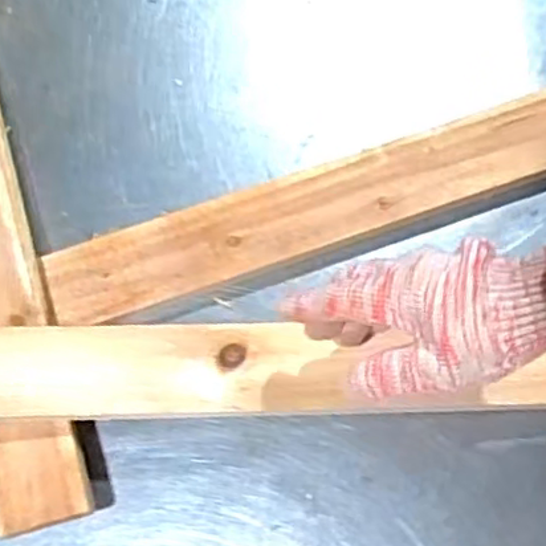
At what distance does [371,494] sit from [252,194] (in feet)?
0.735

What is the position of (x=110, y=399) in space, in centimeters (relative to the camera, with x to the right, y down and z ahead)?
(-9.9, 7.9, 48.1)

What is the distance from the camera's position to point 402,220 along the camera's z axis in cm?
55.0

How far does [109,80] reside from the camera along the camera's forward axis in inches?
24.25

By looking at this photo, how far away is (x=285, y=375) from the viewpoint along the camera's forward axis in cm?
49.5

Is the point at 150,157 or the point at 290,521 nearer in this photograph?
the point at 290,521

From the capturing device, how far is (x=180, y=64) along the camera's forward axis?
2.031 ft

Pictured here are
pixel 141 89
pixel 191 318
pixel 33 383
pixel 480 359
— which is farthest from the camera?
pixel 141 89

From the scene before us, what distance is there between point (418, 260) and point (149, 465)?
0.233m

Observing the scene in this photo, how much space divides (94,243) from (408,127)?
235 millimetres

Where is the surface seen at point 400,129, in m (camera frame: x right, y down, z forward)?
(0.092, -0.099, 0.576)

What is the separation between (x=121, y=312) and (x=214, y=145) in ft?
0.475

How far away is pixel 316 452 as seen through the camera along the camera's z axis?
0.509m

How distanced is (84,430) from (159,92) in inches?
10.23

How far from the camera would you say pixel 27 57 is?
0.621 metres

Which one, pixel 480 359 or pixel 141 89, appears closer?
pixel 480 359

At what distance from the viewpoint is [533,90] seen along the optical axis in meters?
0.580

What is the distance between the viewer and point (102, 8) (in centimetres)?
64.2

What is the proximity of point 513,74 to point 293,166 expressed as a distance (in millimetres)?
175

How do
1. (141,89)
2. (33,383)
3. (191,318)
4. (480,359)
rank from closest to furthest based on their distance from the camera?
(480,359), (33,383), (191,318), (141,89)

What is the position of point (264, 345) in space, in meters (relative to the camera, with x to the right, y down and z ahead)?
(-0.005, 0.048, 0.502)

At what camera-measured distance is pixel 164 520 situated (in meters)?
0.503
